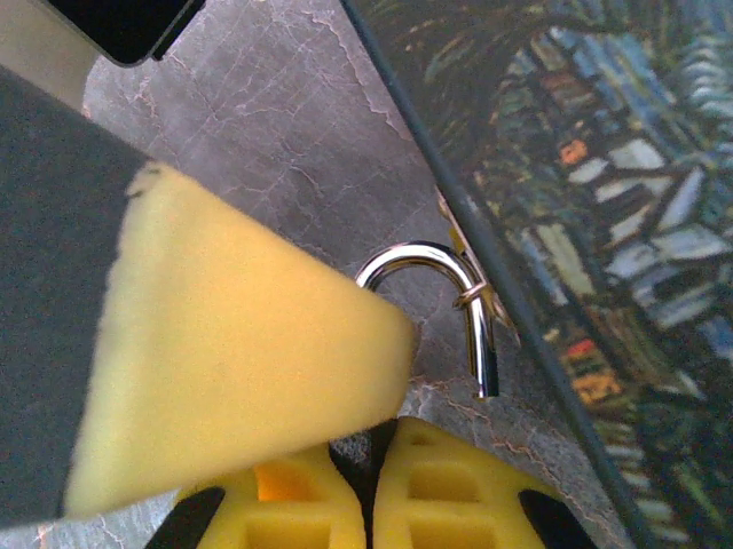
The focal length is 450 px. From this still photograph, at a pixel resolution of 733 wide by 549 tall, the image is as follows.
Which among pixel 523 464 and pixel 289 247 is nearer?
pixel 289 247

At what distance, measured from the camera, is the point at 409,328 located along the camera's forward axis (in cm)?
6.4

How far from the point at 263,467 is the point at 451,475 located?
30mm

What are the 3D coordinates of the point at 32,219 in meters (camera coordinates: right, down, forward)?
(-0.031, -0.005, 0.040)

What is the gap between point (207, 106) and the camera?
0.175 meters

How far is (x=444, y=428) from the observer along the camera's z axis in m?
0.116

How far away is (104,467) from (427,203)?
10.8cm

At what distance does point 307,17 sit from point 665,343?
17.1cm

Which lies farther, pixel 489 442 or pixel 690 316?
pixel 489 442

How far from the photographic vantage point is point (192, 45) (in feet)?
0.615

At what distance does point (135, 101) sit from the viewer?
192mm

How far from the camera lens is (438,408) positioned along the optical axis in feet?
0.388

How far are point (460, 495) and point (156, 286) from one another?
2.27 inches

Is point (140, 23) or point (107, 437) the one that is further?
point (140, 23)

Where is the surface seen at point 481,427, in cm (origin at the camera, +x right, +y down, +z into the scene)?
(2.8, 4.0, 11.3)

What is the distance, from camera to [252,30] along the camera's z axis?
6.96 inches

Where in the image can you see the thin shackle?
[433, 257]

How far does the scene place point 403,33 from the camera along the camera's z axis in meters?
0.058
